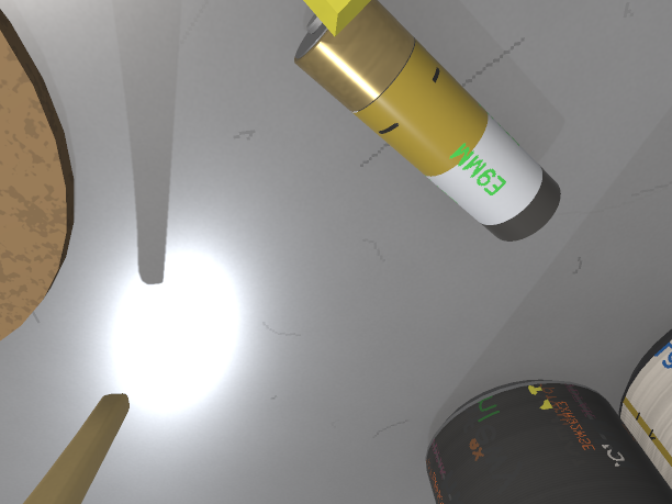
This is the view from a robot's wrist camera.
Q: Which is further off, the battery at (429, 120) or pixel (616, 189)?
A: Pixel (616, 189)
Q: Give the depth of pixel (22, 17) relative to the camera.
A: 7.2 cm
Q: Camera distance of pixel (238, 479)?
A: 14.0 cm
